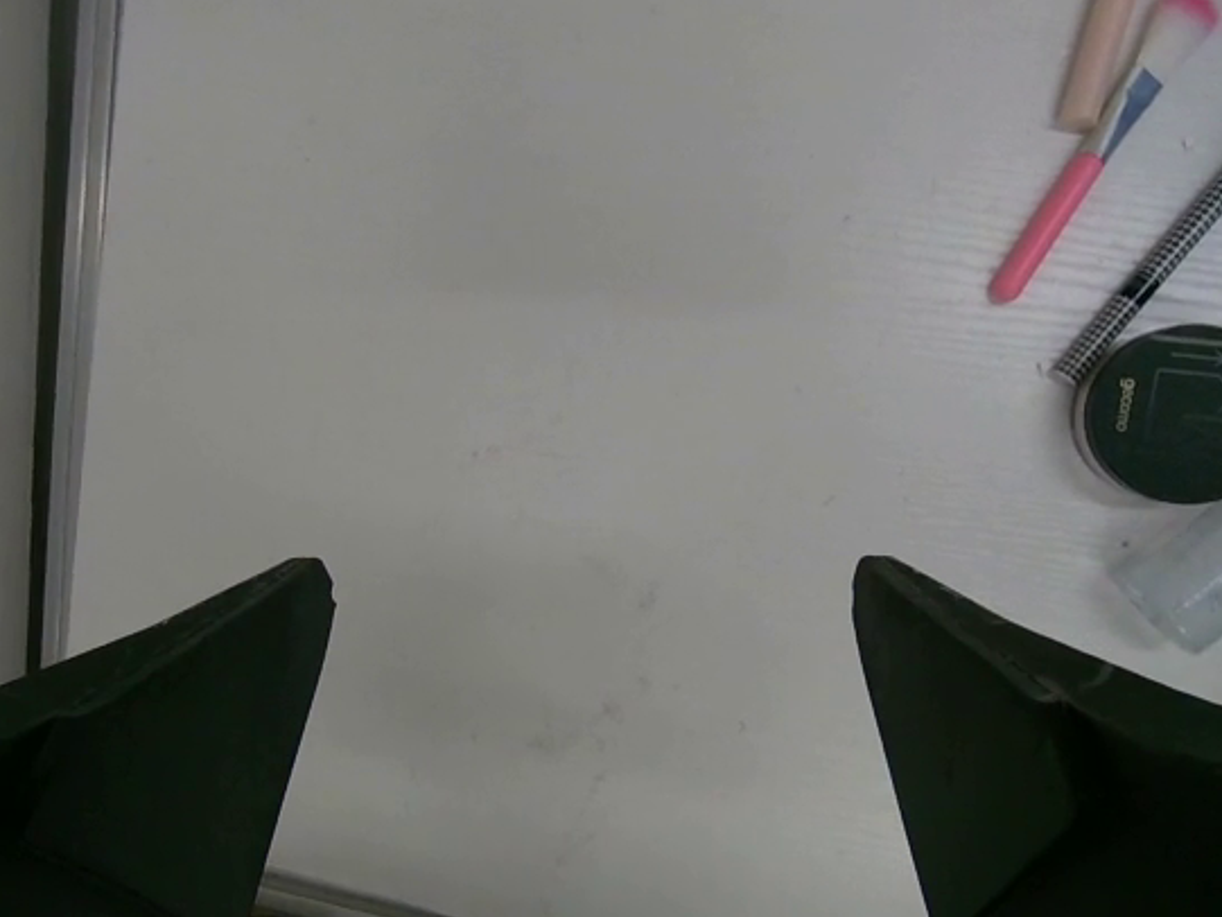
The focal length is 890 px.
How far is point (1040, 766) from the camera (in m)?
0.084
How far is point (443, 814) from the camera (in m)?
0.396
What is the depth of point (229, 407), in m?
0.406
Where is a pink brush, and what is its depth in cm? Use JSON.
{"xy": [1186, 14], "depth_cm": 31.3}
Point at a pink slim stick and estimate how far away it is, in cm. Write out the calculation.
Location: (1060, 204)
Opposite edges: (996, 302), (1093, 155)
Size in the image = √((1093 − 996)² + (302 − 155)²) = 176 px
Real size ≈ 6.2 cm
Depth = focal length × real size ÷ size in the image = 890 × 6.2 ÷ 176 = 31.4 cm
